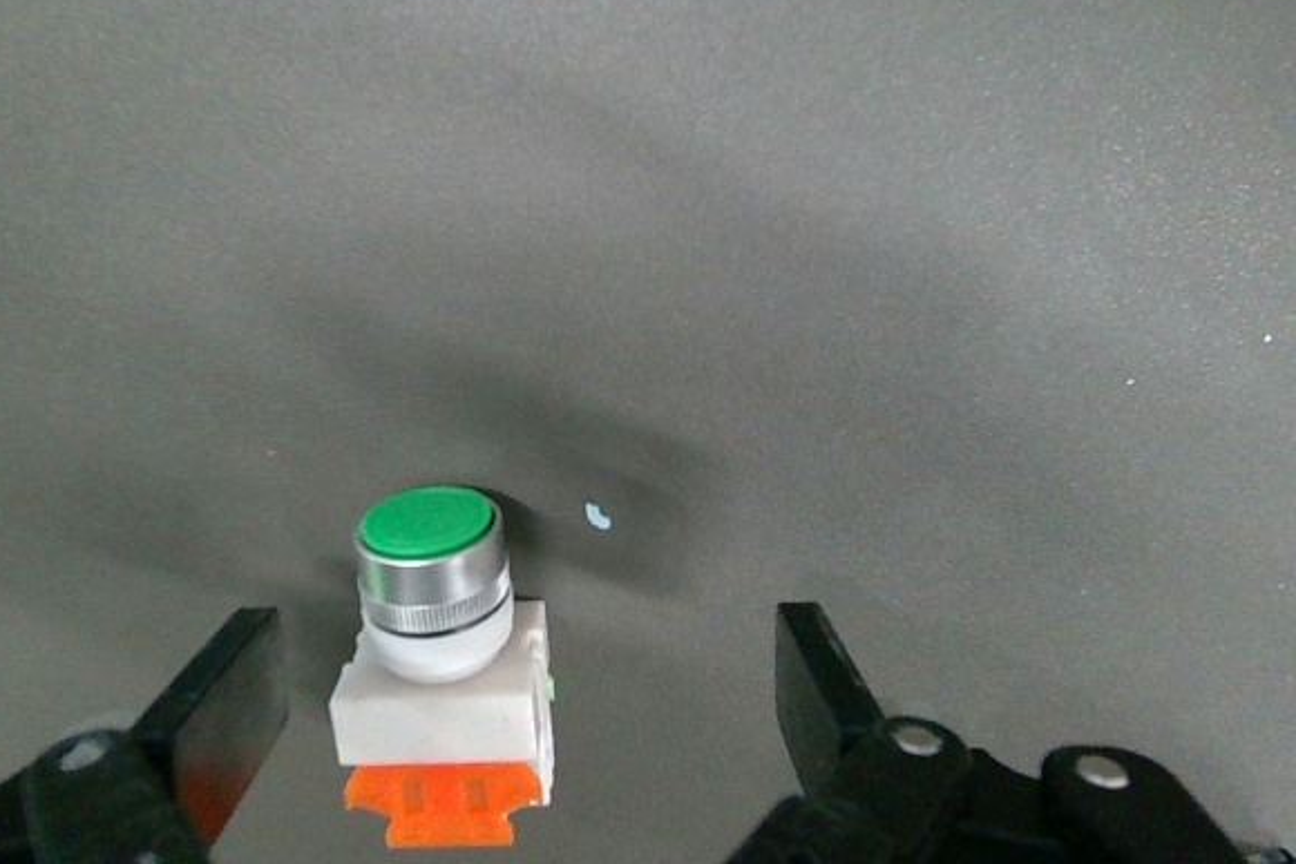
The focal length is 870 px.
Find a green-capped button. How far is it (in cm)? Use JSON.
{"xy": [425, 523], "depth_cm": 15.6}
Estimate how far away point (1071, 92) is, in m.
0.147
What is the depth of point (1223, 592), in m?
0.175
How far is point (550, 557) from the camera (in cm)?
17.6
